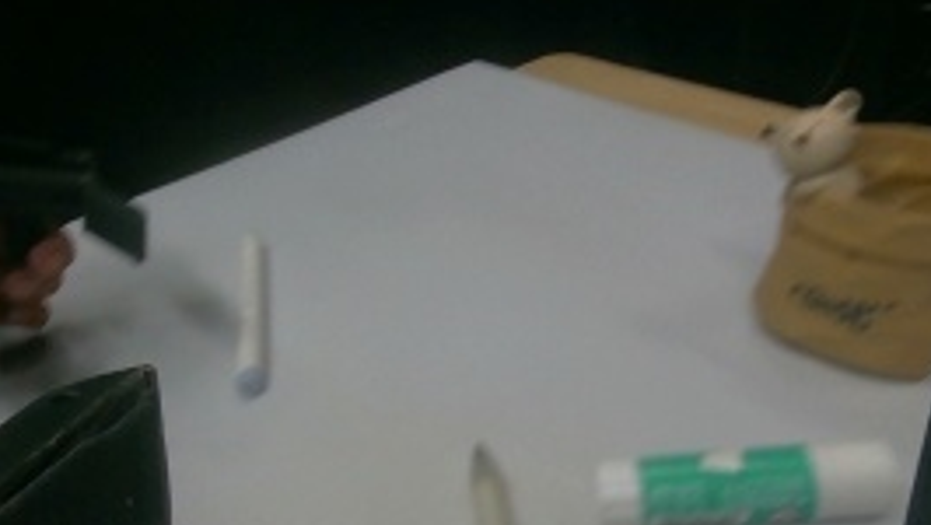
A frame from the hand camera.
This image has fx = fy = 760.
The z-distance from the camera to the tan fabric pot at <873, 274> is 27.9 centimeters.
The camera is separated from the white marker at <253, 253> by 44.9 centimeters.
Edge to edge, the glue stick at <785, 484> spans 2.4 centimeters.
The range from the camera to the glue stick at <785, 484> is 24.7 centimeters.
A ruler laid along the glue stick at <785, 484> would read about 9.5 centimeters.
